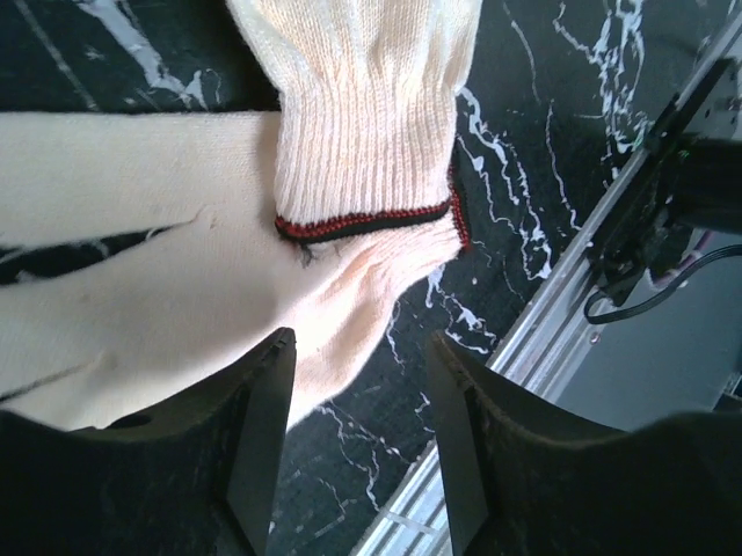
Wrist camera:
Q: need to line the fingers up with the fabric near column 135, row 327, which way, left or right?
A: left
